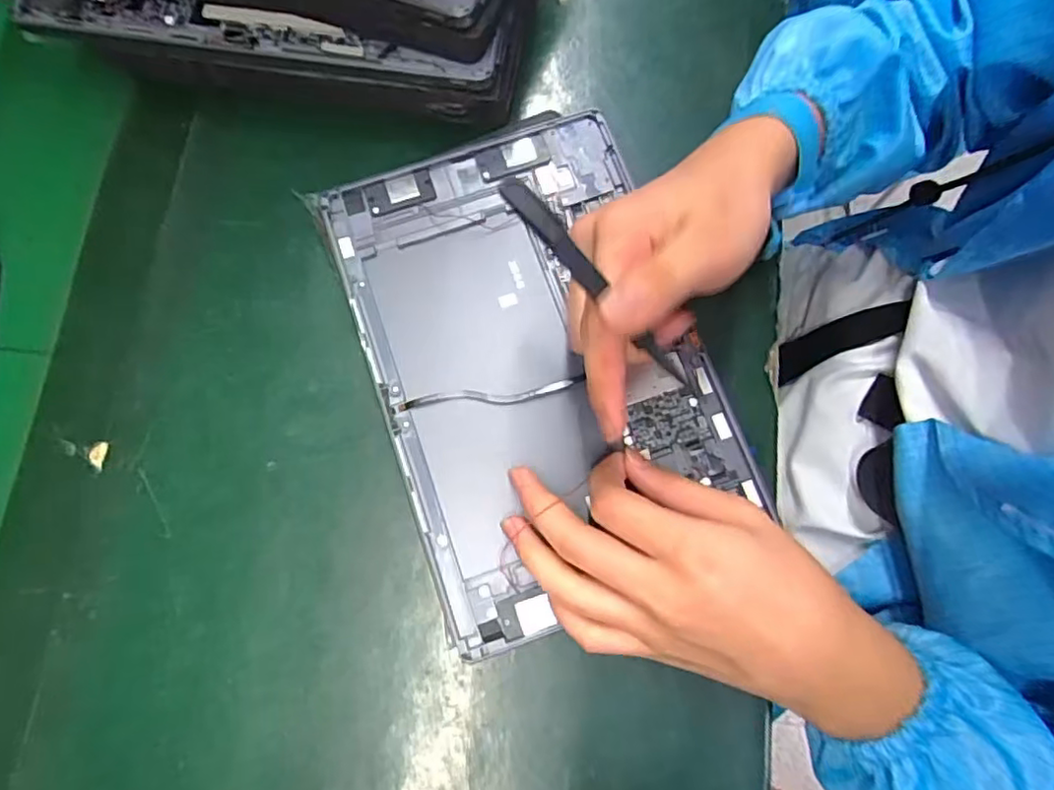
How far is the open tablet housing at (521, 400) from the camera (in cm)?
32.8
